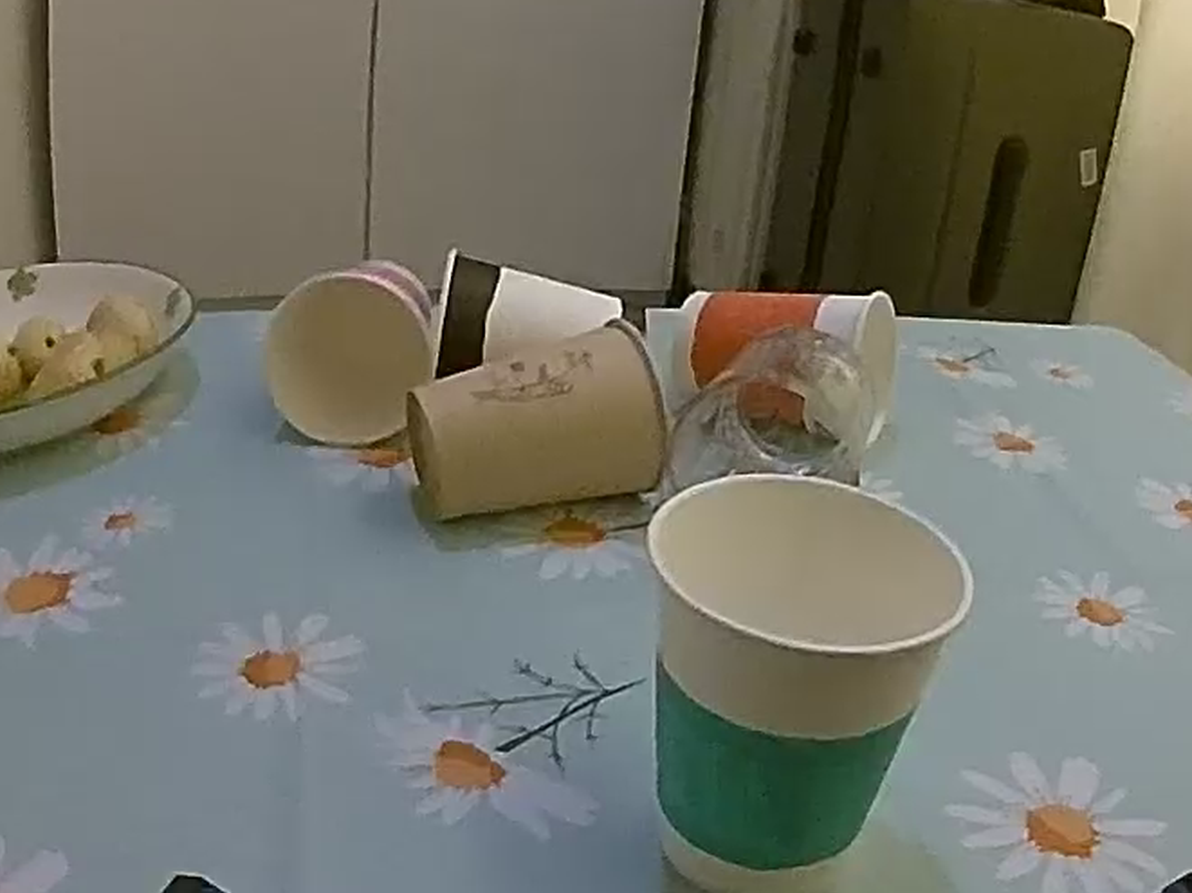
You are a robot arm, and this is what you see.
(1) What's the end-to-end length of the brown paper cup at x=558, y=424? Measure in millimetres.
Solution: 93 mm
